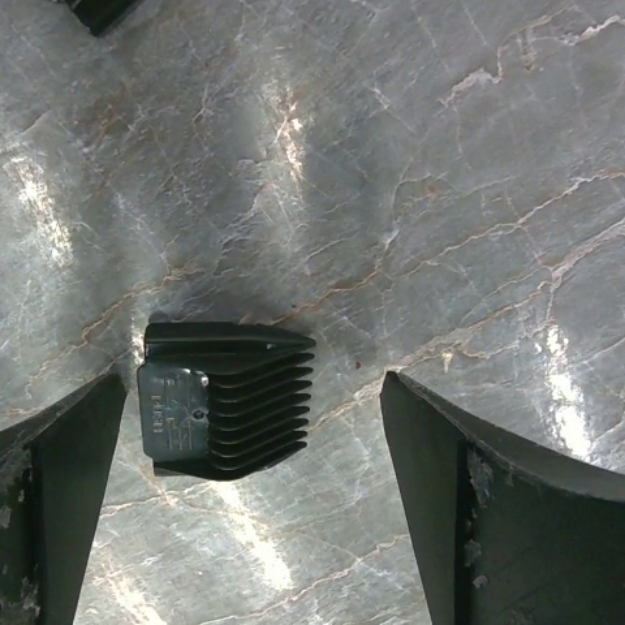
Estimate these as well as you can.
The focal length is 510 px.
How far is the small black blocky comb attachment at 224,387 displaced sideways from the gripper fingers?
left: 0.7cm
Please report the distance between the lens and the small black blocky comb attachment at 224,387.
13.8cm
